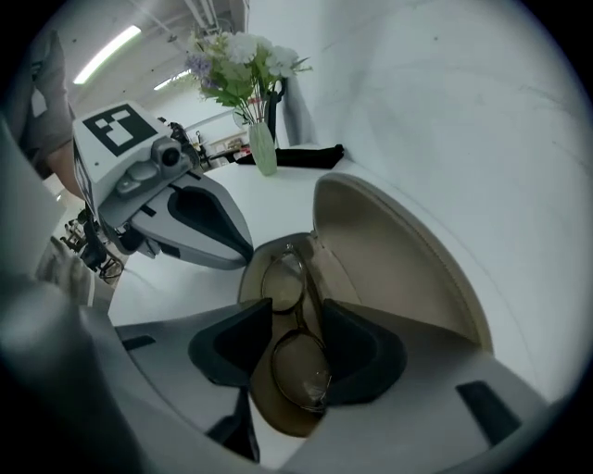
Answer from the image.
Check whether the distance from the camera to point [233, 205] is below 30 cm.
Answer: Yes.
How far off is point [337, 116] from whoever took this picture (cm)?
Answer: 29.8 cm.
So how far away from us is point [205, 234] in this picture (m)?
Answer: 0.102 m.
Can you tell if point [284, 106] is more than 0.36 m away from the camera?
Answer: Yes.
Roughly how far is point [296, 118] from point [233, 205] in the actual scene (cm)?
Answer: 66.3 cm.
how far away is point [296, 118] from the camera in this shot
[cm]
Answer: 55.1 cm.
